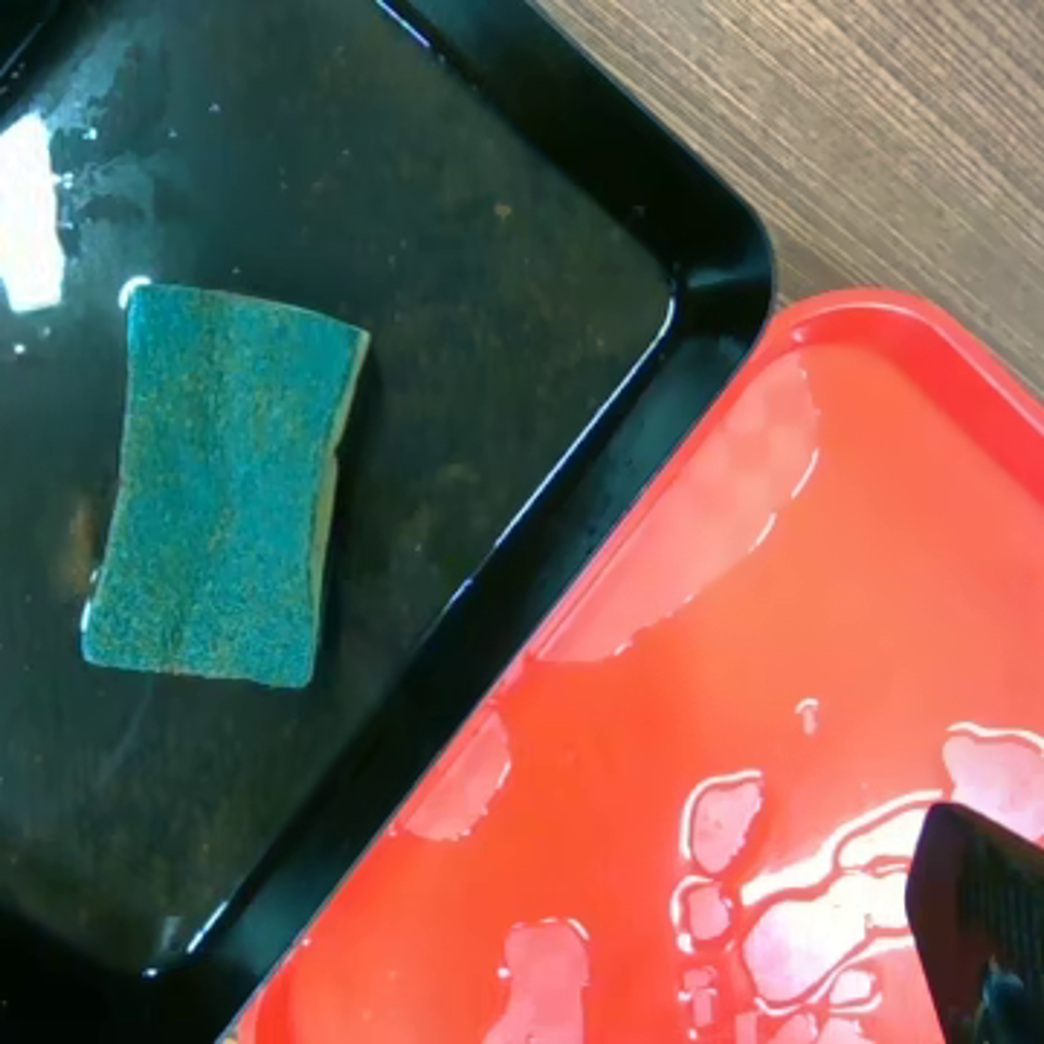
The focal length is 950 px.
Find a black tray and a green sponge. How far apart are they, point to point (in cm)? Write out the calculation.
Black tray: at (166, 827), depth ≈ 26.0 cm
Green sponge: at (224, 477), depth ≈ 22.3 cm
Gap across the image ≈ 9.8 cm
Depth gap = 26.0 - 22.3 = 3.7 cm
Straight-line distance = sqrt(gap across the image^2 + depth gap^2) = sqrt(9.8^2 + 3.7^2) = 10.5 cm
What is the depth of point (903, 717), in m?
0.30
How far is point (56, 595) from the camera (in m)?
0.25
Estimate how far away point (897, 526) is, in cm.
28.5
